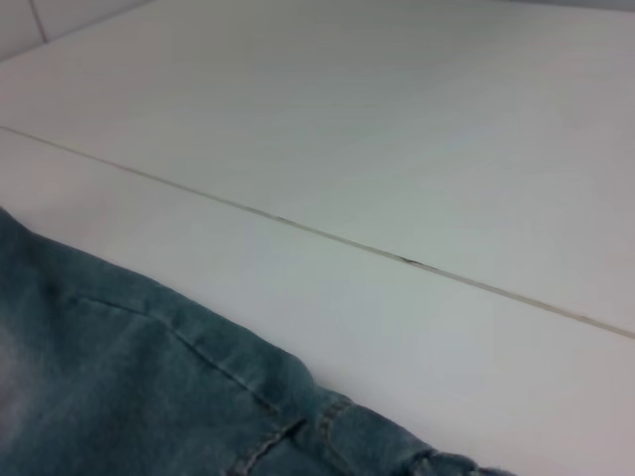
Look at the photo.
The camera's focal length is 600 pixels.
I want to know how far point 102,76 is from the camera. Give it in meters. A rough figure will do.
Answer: Looks like 0.79 m.
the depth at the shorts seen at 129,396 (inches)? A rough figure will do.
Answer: Estimated at 13 in.
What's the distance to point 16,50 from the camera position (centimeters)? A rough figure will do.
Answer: I'd estimate 86 cm.
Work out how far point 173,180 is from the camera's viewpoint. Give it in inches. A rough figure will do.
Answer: Around 22 in.
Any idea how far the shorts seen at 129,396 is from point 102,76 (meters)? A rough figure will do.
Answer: I get 0.57 m.
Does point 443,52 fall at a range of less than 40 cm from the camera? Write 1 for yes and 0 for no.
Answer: 0
